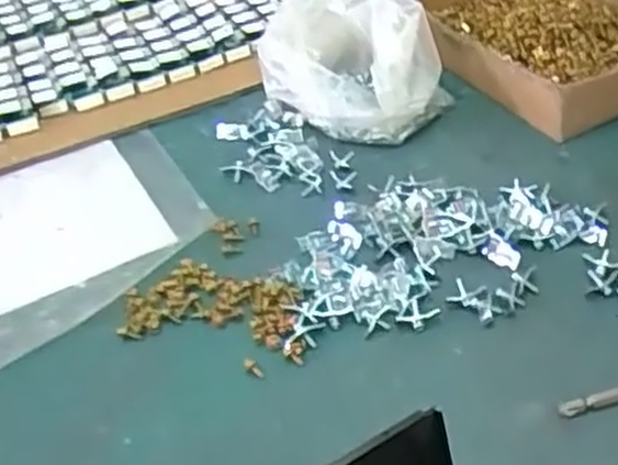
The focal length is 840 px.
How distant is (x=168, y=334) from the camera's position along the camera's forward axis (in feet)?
1.67

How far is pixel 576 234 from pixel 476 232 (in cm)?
6.4

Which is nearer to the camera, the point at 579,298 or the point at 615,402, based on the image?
the point at 615,402

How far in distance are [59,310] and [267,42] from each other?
0.881 ft

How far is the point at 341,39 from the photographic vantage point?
2.283 feet

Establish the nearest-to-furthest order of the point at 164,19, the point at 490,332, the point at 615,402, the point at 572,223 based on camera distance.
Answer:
the point at 615,402
the point at 490,332
the point at 572,223
the point at 164,19

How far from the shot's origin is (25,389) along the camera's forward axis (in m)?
0.48

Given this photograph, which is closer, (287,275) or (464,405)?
(464,405)

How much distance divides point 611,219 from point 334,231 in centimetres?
18.2

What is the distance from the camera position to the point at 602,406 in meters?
0.43

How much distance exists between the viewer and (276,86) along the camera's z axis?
65.1 centimetres

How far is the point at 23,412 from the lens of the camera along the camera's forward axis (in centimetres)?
47.4

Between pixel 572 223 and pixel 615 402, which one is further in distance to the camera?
pixel 572 223

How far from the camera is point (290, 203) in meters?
0.60

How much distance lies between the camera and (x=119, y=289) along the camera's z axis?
0.54 m

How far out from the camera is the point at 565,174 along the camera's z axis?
0.58 m

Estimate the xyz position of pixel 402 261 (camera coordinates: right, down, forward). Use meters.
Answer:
(0.059, 0.018, 0.527)

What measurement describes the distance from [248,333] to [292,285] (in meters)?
0.04

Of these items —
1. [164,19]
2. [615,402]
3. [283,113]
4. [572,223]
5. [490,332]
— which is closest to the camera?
[615,402]

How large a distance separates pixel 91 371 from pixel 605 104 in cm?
40.1

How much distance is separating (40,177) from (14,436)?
0.24 metres

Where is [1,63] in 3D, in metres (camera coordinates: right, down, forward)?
(-0.268, -0.150, 0.755)

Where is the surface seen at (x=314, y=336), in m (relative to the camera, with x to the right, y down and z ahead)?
(0.004, 0.059, 0.493)
